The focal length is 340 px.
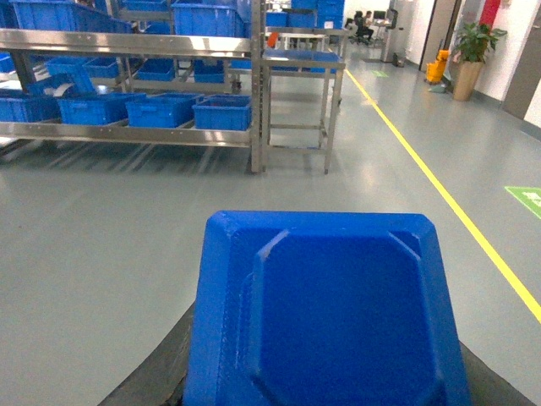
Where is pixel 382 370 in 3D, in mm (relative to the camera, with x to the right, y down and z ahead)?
(19, 29, 62)

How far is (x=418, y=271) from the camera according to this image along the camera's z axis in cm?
6.3

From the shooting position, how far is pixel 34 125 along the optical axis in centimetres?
222.9

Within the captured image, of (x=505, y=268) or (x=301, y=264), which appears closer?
(x=301, y=264)

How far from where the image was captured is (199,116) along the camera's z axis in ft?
7.28

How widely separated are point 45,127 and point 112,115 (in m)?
0.42

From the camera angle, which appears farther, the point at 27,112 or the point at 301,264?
the point at 27,112

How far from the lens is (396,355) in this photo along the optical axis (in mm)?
61

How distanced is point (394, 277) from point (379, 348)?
1.3 centimetres

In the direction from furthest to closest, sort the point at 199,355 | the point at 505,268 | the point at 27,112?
the point at 27,112
the point at 505,268
the point at 199,355

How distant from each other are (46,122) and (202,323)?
2778 mm

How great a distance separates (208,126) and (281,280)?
231.1 cm

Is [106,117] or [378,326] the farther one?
[106,117]

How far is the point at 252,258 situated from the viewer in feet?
0.21

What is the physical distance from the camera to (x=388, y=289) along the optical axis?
0.209ft

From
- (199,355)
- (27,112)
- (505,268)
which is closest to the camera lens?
(199,355)

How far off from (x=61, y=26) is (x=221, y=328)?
252.5cm

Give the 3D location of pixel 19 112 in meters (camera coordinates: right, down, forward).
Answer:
(-1.681, -0.646, 2.212)

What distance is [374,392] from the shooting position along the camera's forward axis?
6.2 centimetres

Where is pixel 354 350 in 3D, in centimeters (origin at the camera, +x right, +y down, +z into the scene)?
(1.4, 2.6, 6.3)

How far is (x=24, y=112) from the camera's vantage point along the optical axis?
2.21 metres

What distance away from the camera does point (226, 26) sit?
6.301 feet
